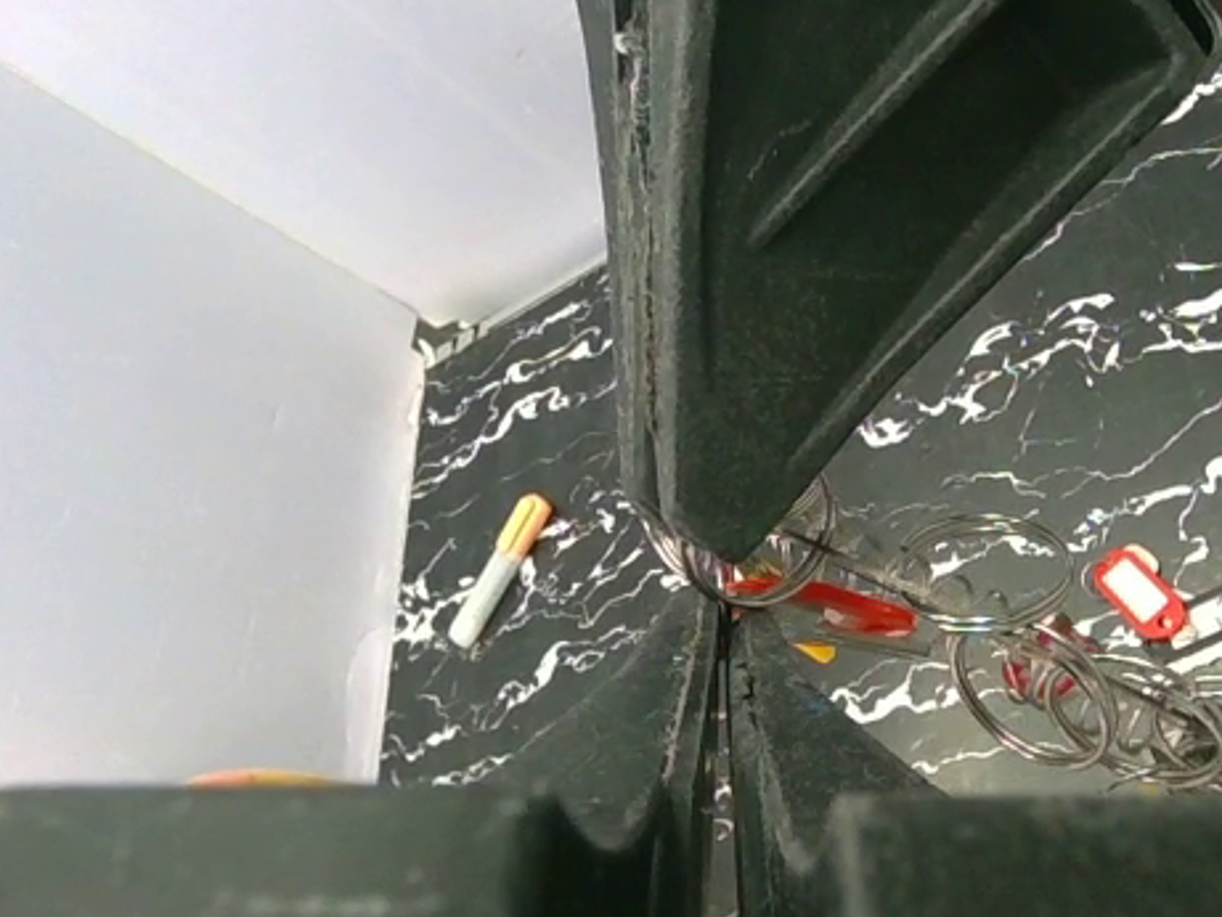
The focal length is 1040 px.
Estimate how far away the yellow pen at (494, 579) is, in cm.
73.8
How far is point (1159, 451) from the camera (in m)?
0.476
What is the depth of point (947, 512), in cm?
53.4
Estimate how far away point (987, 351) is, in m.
0.556
